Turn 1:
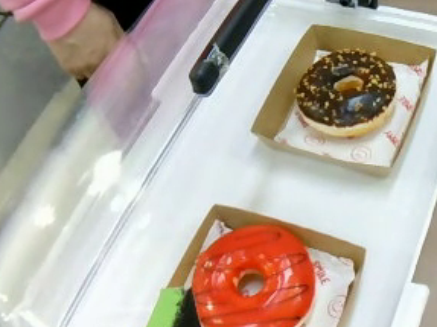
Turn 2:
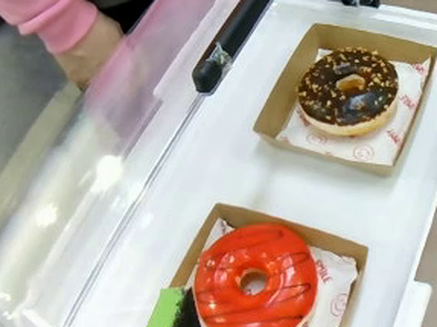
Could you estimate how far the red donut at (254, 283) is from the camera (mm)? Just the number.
406
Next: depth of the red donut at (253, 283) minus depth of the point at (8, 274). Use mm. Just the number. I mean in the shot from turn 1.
106
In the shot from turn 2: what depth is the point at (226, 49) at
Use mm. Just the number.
293
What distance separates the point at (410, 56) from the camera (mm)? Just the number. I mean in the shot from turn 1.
496
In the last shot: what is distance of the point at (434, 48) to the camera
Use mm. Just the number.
480
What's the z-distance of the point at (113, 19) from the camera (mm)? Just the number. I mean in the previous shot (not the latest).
656
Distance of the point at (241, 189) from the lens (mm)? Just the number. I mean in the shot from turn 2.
482
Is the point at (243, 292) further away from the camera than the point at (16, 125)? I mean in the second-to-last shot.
No.
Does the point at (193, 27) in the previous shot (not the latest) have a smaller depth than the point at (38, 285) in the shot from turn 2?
No.
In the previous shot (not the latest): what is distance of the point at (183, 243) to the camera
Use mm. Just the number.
469
